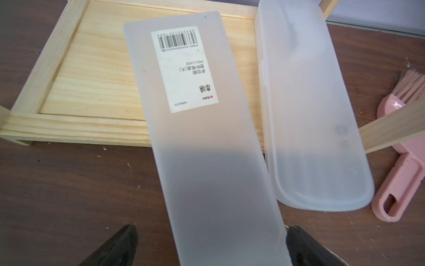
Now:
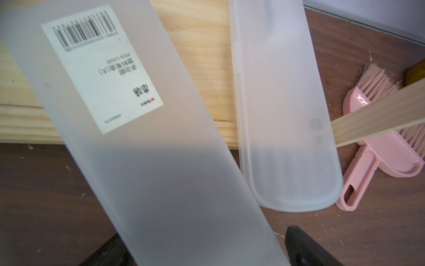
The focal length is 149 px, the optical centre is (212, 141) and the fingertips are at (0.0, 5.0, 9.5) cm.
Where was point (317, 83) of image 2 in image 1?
[342, 92]
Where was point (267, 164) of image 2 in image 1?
[292, 165]
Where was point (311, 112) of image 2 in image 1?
[338, 118]
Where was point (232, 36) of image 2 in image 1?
[259, 56]
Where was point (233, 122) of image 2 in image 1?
[259, 128]
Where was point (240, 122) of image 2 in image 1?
[267, 127]
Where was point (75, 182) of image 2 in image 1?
[134, 177]
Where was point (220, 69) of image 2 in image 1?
[249, 84]
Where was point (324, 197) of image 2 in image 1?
[352, 199]
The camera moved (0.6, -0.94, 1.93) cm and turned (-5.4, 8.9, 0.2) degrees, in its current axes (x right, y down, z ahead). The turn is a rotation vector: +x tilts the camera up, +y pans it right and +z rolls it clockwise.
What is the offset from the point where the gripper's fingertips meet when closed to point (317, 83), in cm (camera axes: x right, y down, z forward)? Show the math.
Same point in image 1: (342, 92)
Lens distortion: small
Without the rotation = (342, 92) rotated by (5.4, -8.9, -0.2) degrees = (309, 82)
Shift in x = 309 − 317 = -8 px, too small to triangulate
Depth by eye ≈ 13.2 cm
Right of the camera ≈ 9.3 cm
Down from the camera ≈ -4.8 cm
From the fingertips = (right, down, depth) − fingertips = (9.3, -4.8, 13.2) − (0.0, 5.0, 9.5) = (9.3, -9.8, 3.7) cm
Would closing now pinch that exact spot? no
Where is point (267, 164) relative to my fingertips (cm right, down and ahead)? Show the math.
Same point in image 1: (292, 165)
Lens distortion: small
Without the rotation = (292, 165) rotated by (5.4, -8.9, -0.2) degrees = (264, 149)
Shift in y = 149 − 164 = -15 px
Pixels from centre = 149 − 141 = 8 px
Depth = (focal length × move down − pixels from centre × move ahead) ÷ shift = (149 × (-0.94) − 8 × 1.93) ÷ (-15) = (-140.06 − 15.44) ÷ (-15) = -155.5 ÷ (-15) = 10.4 cm
Right of the camera = (x − centre x) × depth ÷ focal length = (267 − 212) × 10.4 ÷ 149 = 3.8 cm
Down from the camera = (y − centre y) × depth ÷ focal length = (164 − 141) × 10.4 ÷ 149 = 1.6 cm
From the fingertips = (right, down, depth) − fingertips = (3.8, 1.6, 10.4) − (0.0, 5.0, 9.5) = (3.8, -3.4, 0.9) cm
Would closing now pinch that exact spot? no
